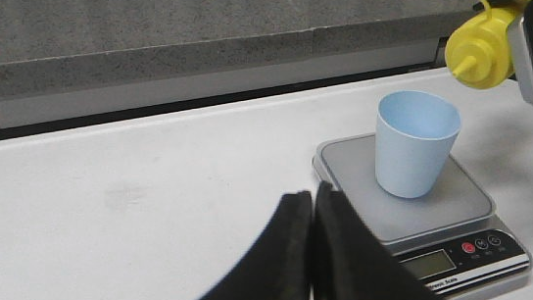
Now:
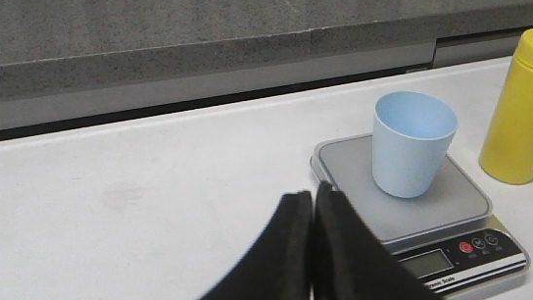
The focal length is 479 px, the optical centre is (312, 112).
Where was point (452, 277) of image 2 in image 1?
[454, 278]
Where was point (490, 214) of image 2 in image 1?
[493, 214]
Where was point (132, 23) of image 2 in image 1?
[134, 21]
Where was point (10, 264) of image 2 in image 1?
[11, 263]
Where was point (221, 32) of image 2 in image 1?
[223, 31]
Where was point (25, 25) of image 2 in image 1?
[27, 24]
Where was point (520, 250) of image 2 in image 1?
[523, 251]
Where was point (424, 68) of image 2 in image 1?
[427, 67]
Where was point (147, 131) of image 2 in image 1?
[149, 130]
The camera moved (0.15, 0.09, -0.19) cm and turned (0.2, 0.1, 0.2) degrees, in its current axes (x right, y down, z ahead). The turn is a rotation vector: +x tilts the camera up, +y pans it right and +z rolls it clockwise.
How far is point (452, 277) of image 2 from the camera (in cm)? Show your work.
Same point in image 1: (454, 278)
Lens distortion: small
Corrected for the turn = (454, 278) rotated by (-0.2, -0.1, -0.2) degrees = (454, 279)
Parallax in x = 454 − 452 = 2 px, too small to triangulate
Depth by eye ≈ 41.1 cm
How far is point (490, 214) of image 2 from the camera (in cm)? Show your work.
Same point in image 1: (493, 214)
Lens distortion: small
Corrected for the turn = (493, 214) rotated by (-0.2, -0.1, -0.2) degrees = (493, 215)
Parallax in x = 493 − 490 = 3 px, too small to triangulate
Depth by eye ≈ 45.6 cm
